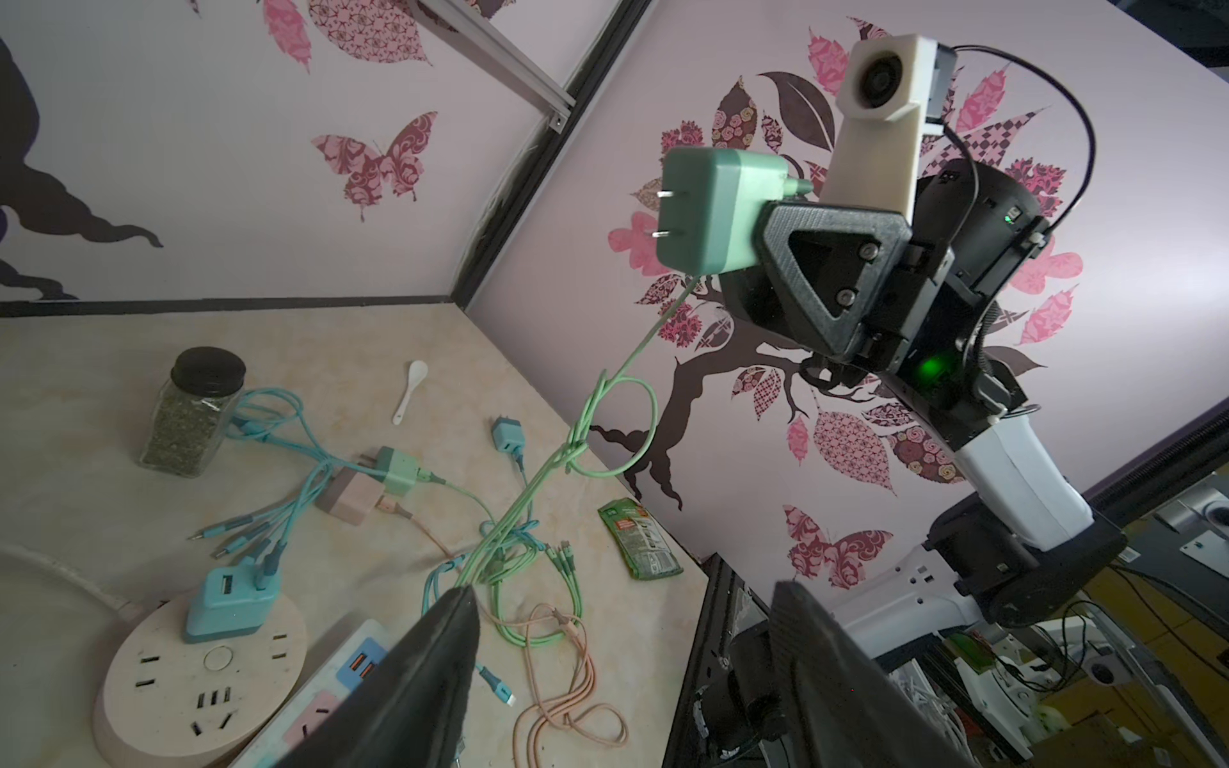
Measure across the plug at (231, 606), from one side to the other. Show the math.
Physical size ≈ 4.6 cm
Edge pixels: (225, 567), (236, 635)
Size in pixels = √((236 - 225)² + (635 - 567)²) = 69 px
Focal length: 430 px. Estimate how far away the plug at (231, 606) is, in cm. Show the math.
Depth = focal length × physical size / size in pixels = 430 × 4.6 / 69 = 28.7 cm
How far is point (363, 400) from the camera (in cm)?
55.5
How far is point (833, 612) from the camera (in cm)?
47.5
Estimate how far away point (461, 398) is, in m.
0.69
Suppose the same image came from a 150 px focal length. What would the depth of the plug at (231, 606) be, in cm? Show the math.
Depth = focal length × physical size / size in pixels = 150 × 4.6 / 69 = 10.0 cm
